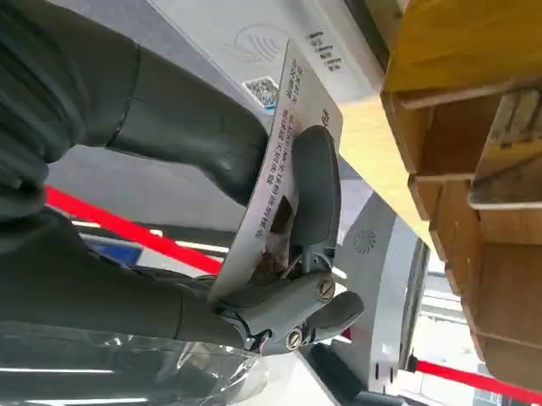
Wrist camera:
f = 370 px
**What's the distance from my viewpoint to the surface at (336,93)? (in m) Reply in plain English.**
The camera sees the surface at (336,93) at a depth of 0.189 metres.

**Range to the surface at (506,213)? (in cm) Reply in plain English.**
In camera coordinates, the surface at (506,213) has a depth of 17.8 centimetres.

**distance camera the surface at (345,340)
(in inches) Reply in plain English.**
The depth of the surface at (345,340) is 46.2 inches.

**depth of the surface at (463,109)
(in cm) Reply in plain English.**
The range from the camera to the surface at (463,109) is 13.8 centimetres.

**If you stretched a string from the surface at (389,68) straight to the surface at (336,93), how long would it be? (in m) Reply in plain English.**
Going straight from the surface at (389,68) to the surface at (336,93) covers 0.061 metres.

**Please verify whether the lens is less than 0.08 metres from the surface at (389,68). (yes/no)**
no

